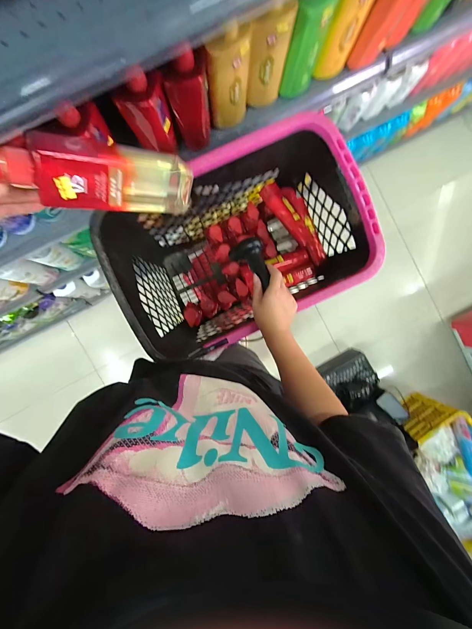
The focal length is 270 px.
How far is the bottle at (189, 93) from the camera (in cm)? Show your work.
Edge pixels: (183, 51), (195, 150)
True size: about 20.3 cm
Size in pixels = sqrt((195 - 183)^2 + (150 - 51)^2) = 100 px
Distance from the camera = focal length * true size / size in pixels = 270 * 20.3 / 100 = 54.8 cm
